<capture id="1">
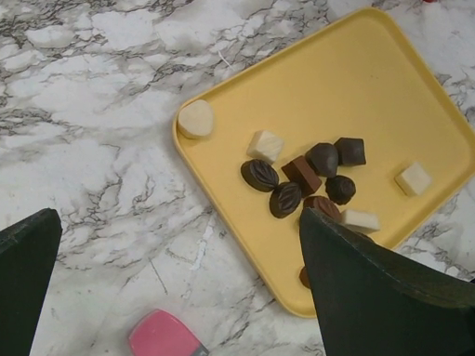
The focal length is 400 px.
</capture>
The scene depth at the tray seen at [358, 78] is 0.446 m.
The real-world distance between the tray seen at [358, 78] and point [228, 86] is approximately 0.153 m.
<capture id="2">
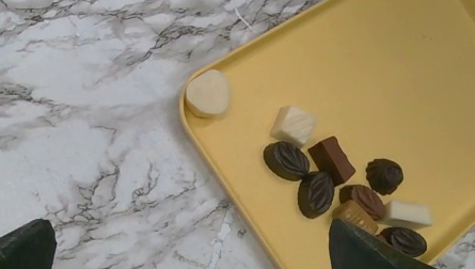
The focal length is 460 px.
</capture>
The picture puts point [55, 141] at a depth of 0.309 m.
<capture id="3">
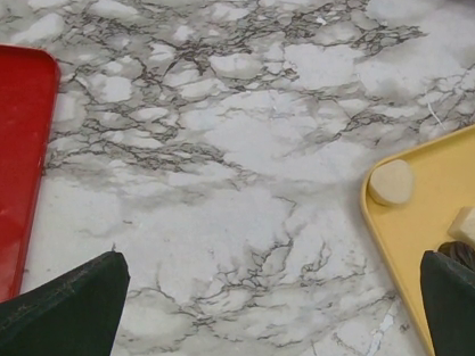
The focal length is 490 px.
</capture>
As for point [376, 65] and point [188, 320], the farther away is point [376, 65].
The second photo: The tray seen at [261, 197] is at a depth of 0.340 m.
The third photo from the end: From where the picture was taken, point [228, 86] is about 0.383 m away.
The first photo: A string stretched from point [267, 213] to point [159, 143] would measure 0.116 m.
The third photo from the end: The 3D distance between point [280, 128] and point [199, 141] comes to 0.084 m.
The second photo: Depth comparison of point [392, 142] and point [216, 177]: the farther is point [392, 142].
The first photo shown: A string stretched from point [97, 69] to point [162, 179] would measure 0.115 m.
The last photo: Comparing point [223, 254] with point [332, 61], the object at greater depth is point [332, 61].
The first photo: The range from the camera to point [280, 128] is 0.396 m.
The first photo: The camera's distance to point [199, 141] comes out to 0.362 m.
